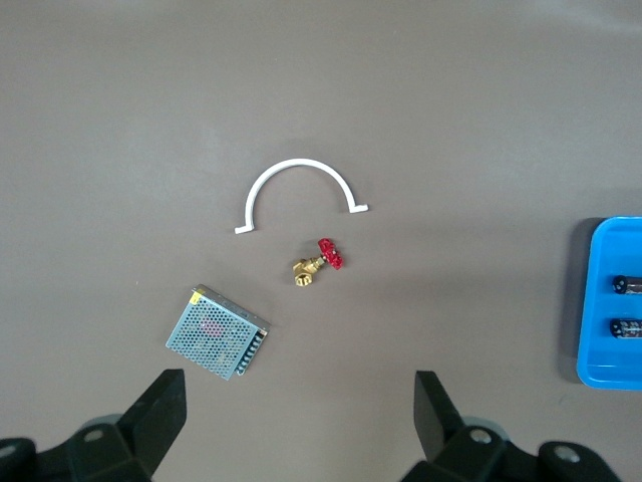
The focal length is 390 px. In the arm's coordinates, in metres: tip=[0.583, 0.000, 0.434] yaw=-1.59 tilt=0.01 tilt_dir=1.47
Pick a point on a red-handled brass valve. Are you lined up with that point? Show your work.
Red-handled brass valve: at (304, 268)
Where the gripper would land: (321, 263)
Gap right in the picture ≈ -0.025 m
Gap up in the picture ≈ -0.008 m
Picture right, in the arm's axes = (cos(yaw), sin(yaw)) = (cos(-1.59), sin(-1.59)) = (-0.019, -1.000)
Picture up, in the arm's axes = (-sin(yaw), cos(yaw)) = (1.000, -0.019)
Move = gap right × picture right + gap up × picture up = -0.025 × (-0.019, -1.000) + (-0.008) × (1.000, -0.019) = (-0.008, 0.025) m
Target = tip + move = (0.583, 0.000) + (-0.008, 0.025) = (0.575, 0.025) m
Distance to move = √((-0.008)² + 0.025²) = 0.026 m
Lined up (within 0.02 m)? 0.026 ≥ 0.02, so no
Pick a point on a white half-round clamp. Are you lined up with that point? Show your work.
White half-round clamp: at (284, 165)
Where the gripper would land: (321, 263)
Gap right in the picture ≈ -0.053 m
Gap up in the picture ≈ 0.144 m
Picture right, in the arm's axes = (cos(yaw), sin(yaw)) = (cos(-1.59), sin(-1.59)) = (-0.019, -1.000)
Picture up, in the arm's axes = (-sin(yaw), cos(yaw)) = (1.000, -0.019)
Move = gap right × picture right + gap up × picture up = -0.053 × (-0.019, -1.000) + 0.144 × (1.000, -0.019) = (0.145, 0.050) m
Target = tip + move = (0.583, 0.000) + (0.145, 0.050) = (0.728, 0.050) m
Distance to move = √(0.145² + 0.050²) = 0.153 m
Lined up (within 0.02 m)? 0.153 ≥ 0.02, so no
